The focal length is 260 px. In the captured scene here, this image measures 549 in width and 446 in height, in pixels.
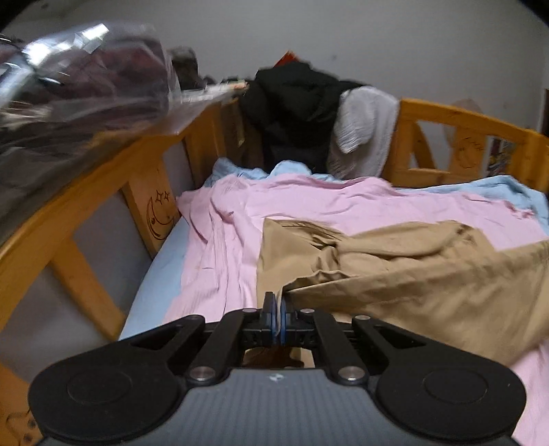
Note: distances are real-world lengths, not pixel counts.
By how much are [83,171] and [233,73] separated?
2.063 metres

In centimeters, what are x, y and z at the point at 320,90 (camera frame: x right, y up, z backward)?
(14.4, 51.3, -79.4)

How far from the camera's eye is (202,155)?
24.88 inches

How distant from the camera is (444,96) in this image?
5.492 ft

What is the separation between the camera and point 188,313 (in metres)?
0.344

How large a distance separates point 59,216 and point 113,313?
0.170 metres

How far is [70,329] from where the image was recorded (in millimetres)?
243

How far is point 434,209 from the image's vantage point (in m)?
0.534

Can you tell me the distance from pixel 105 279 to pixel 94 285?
1.60 inches

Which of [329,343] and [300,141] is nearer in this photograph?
[329,343]

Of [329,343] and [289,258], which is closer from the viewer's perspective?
[329,343]

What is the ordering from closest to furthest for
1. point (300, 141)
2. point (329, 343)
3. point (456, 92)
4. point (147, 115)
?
point (329, 343), point (147, 115), point (300, 141), point (456, 92)

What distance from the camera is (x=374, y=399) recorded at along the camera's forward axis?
5.0 centimetres

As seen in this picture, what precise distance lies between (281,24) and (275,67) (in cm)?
130.7

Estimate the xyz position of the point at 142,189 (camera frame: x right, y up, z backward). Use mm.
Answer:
(-243, 80, -403)

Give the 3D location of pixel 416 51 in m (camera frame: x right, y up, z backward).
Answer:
(1.148, 1.543, -1.504)

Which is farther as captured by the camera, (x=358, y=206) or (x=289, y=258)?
(x=358, y=206)

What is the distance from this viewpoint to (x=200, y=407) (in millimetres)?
46

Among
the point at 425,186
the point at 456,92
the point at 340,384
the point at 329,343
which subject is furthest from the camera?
the point at 456,92

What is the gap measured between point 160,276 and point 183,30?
2344 mm

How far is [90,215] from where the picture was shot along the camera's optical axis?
29.2 centimetres

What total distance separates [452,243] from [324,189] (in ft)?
1.002

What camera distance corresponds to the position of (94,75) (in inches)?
7.44
